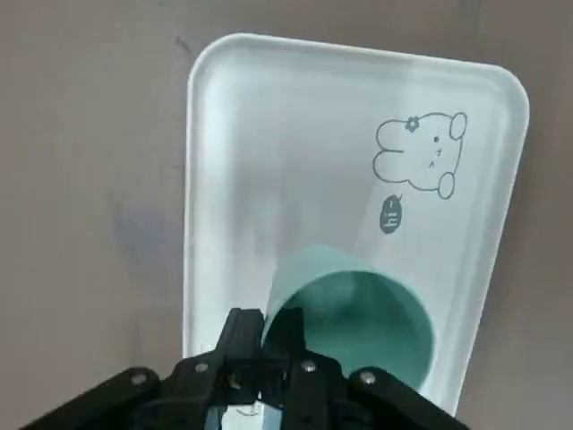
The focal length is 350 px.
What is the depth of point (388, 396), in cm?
9.1
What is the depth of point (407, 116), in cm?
23.0
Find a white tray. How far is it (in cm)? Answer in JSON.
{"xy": [293, 120], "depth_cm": 22.3}
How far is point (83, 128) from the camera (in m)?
0.214
